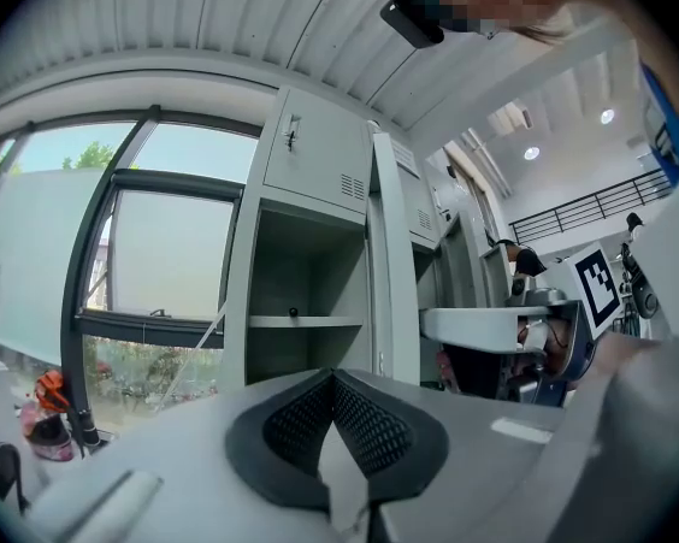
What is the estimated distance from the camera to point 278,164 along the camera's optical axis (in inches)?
13.73

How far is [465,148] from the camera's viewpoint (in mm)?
3813

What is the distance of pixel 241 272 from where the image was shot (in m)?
0.27

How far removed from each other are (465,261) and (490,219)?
6432mm

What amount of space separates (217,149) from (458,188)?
1683 millimetres

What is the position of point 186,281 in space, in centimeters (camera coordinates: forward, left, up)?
(83.3, 86.0, -4.4)

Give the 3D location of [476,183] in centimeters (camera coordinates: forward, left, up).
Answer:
(477.9, -435.2, 285.2)

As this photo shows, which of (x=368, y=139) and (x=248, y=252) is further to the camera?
(x=368, y=139)

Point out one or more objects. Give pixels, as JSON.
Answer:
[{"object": "large window", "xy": [153, 254]}, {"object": "door", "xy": [389, 266]}]

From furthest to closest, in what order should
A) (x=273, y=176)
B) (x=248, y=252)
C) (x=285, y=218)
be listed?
(x=285, y=218)
(x=273, y=176)
(x=248, y=252)

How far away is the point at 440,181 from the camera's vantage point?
77.4 centimetres

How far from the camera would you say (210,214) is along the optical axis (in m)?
0.96

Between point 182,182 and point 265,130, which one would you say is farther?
point 182,182

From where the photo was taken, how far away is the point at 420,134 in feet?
4.86

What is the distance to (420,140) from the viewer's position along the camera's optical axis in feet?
4.87

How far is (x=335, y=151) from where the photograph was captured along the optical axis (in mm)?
445

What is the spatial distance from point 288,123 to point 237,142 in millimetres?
1226

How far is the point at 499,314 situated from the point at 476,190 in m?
6.49
